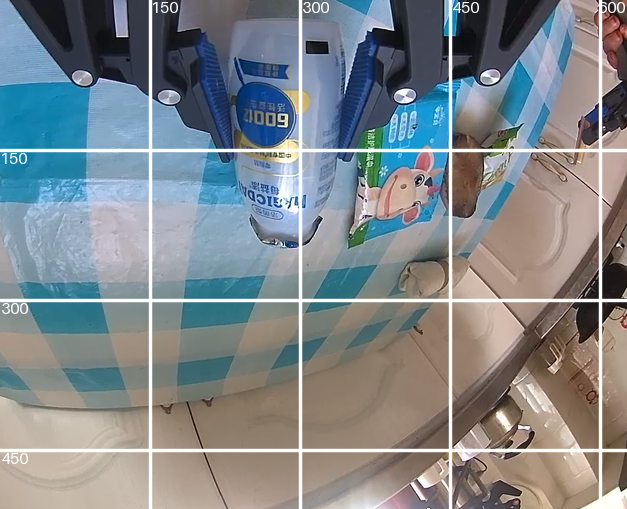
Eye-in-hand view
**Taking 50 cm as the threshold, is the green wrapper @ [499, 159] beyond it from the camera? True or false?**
false

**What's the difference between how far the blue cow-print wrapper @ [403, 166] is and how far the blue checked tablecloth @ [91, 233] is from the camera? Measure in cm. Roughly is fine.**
5 cm

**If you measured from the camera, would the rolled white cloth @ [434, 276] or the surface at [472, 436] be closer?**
the rolled white cloth @ [434, 276]

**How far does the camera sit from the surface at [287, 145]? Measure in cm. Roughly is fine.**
9 cm

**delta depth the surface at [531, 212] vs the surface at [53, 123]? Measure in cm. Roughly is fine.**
58 cm

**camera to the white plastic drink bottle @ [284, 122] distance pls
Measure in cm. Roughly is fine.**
9 cm

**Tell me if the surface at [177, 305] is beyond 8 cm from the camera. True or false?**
true

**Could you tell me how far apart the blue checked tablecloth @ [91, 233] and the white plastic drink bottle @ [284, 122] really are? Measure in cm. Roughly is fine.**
11 cm

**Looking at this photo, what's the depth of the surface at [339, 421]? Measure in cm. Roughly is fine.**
36 cm

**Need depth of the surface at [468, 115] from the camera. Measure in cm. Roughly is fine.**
19 cm

